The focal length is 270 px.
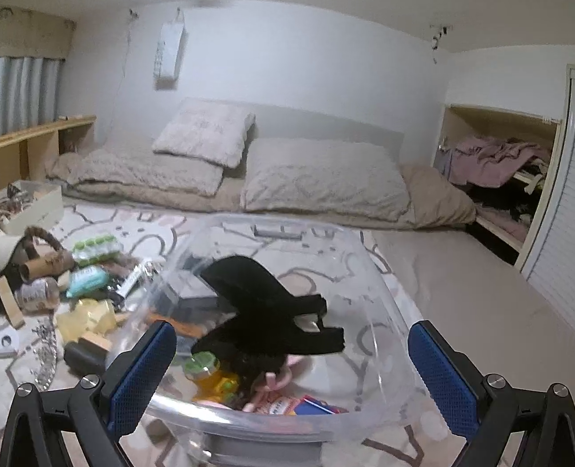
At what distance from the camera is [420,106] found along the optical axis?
50.28 inches

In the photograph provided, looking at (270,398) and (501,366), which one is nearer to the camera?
(270,398)

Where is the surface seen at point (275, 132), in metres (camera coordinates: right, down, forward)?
(-0.063, -0.507, 1.308)

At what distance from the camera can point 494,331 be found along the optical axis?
0.509 m

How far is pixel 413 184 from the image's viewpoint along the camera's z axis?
3.816 ft

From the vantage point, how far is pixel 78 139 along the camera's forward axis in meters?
1.186

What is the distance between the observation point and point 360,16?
103.8 centimetres

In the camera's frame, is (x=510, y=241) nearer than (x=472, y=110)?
Yes

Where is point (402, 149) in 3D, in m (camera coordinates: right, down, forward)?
(0.638, -0.473, 1.385)

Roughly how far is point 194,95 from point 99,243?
3.200 feet

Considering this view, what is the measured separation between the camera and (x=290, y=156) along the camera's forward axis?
1.102 metres

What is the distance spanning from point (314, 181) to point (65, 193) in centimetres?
105.3

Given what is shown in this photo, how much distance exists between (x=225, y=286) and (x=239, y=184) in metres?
0.783

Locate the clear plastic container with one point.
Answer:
(385, 307)

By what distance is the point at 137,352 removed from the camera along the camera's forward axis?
8.1 cm

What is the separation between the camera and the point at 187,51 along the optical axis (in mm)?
1094

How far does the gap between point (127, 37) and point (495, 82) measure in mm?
1849
